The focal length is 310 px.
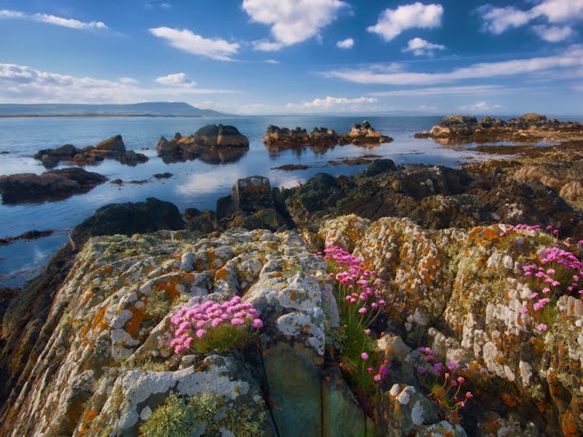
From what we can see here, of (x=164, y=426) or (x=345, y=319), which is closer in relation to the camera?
(x=164, y=426)

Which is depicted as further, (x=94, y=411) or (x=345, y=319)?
(x=345, y=319)

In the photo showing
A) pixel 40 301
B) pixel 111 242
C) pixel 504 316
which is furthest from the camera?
pixel 40 301

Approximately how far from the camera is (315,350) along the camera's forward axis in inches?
167

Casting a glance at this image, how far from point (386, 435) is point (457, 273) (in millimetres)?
3760

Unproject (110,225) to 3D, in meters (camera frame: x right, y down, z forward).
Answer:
(-11.08, 0.41, 19.67)

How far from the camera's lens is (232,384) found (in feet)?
11.5

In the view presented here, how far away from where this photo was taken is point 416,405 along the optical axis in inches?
146

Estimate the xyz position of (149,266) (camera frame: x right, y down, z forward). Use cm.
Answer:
(-310, 104, 697)

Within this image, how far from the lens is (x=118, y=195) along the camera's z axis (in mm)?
41252

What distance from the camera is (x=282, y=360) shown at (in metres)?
4.14

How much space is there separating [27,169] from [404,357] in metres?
70.9

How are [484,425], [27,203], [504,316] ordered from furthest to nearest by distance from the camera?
[27,203]
[504,316]
[484,425]

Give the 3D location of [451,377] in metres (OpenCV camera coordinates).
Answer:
(2.48, 2.45, 4.73)

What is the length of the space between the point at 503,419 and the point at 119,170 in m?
64.7

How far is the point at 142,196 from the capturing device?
40.8 m

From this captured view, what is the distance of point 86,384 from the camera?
4346 mm

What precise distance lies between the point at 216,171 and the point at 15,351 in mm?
48227

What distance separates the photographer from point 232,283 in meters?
6.03

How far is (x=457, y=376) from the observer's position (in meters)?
4.80

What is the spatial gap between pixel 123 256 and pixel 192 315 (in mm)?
4901

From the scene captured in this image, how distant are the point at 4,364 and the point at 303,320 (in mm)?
9640

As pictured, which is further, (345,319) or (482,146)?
(482,146)
